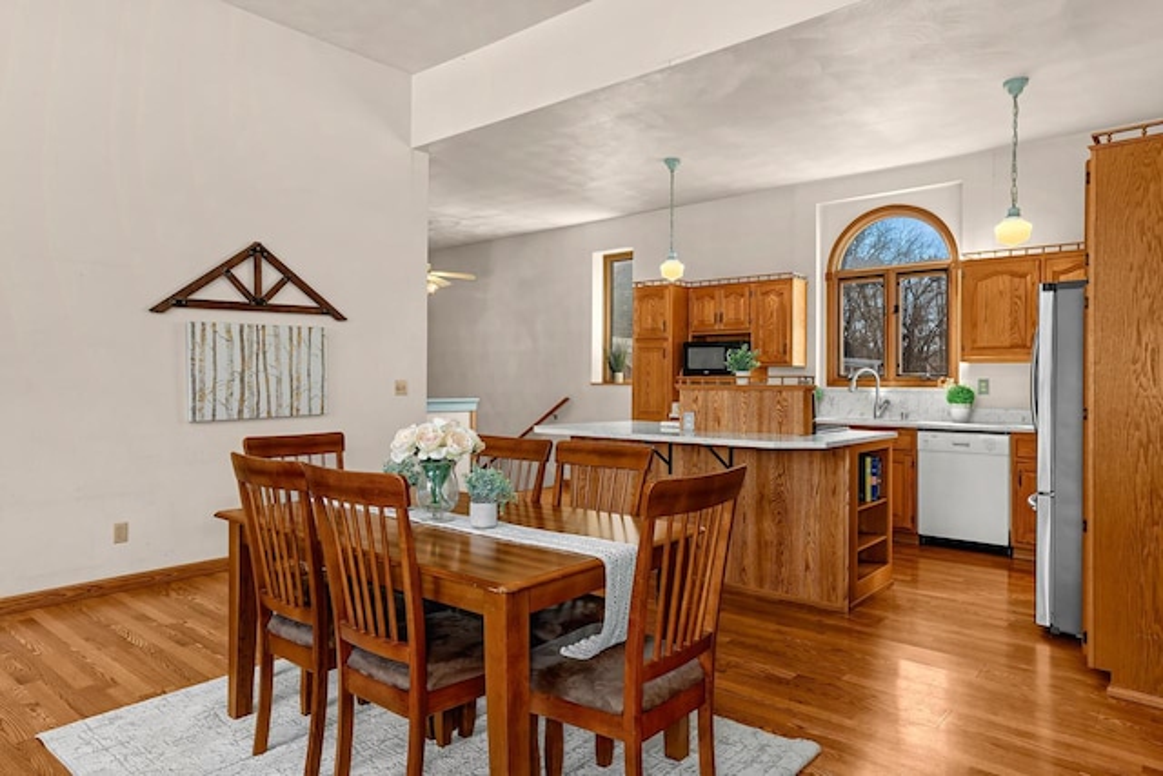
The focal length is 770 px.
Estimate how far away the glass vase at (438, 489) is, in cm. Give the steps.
Opposite edges: (438, 459), (438, 519)
Physical size ≈ 19.4 cm
Size in pixels = 519 - 459 = 60 px
Distance = focal length × physical size / size in pixels = 770 × 19.4 / 60 = 249.0 cm
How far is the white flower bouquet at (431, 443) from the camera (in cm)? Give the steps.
Opposite edges: (389, 444), (482, 442)
Physical size ≈ 28.3 cm
Size in pixels = √((482 - 389)² + (444 - 442)²) = 93 px
Distance = focal length × physical size / size in pixels = 770 × 28.3 / 93 = 234.3 cm
